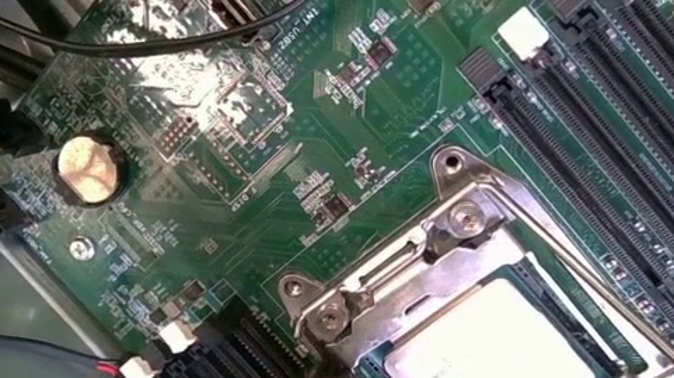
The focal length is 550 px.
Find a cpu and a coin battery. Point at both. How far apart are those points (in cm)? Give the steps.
Cpu: at (510, 352), depth ~ 14.4 cm
Coin battery: at (87, 167), depth ~ 16.3 cm
Offset in the image plane ~ 12.8 cm
Depth offset = 16.3 - 14.4 = 1.9 cm
Straight-line distance = sqrt(offset in the image plane**2 + depth offset**2) = sqrt(12.8**2 + 1.9**2) = 12.9 cm
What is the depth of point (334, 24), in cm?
13.8
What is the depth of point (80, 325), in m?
0.183
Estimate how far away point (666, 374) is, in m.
0.141
